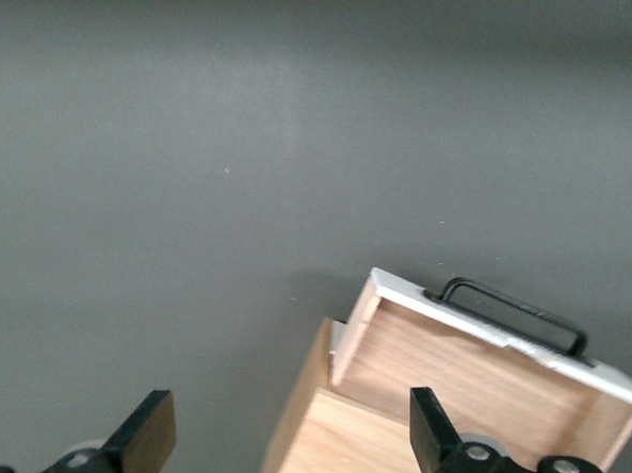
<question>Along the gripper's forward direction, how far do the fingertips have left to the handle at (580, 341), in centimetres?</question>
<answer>29.6 centimetres</answer>
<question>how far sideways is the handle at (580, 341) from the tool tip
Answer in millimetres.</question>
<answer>304 millimetres right</answer>
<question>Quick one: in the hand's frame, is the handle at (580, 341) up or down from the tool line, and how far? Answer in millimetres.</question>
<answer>56 millimetres down</answer>
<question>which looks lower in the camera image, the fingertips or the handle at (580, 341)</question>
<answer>the fingertips</answer>
